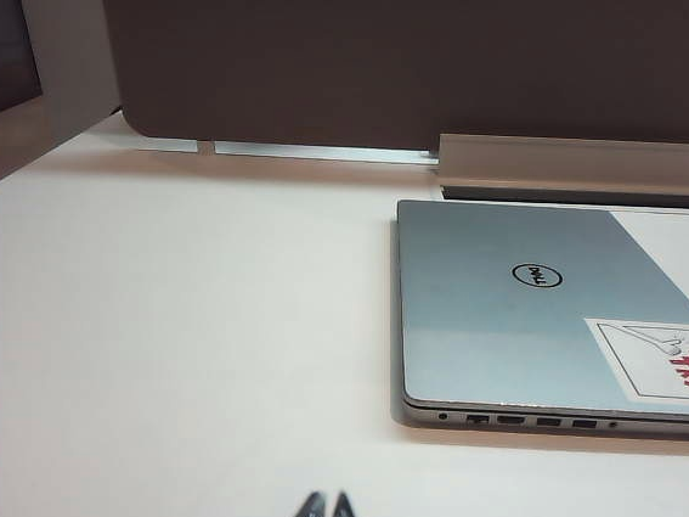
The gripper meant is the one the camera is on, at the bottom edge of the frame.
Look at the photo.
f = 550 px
(1) Where along the depth axis is the laptop, counting from the camera in millimeters? A rough figure will do. Say it as you would aloud.
Solution: Three hundred ninety-three millimetres.
(2) how far till the fingertips are even with the white-and-red sticker
(Unit: millimeters) A rough figure will do. Say it as you would aloud.
Solution: Two hundred thirty millimetres.
(3) For alignment with the laptop, is a left correction of the hand required?
Solution: No.
(4) Does the end effector need a leftward or rightward shift to align with the white-and-red sticker?
Solution: Right.
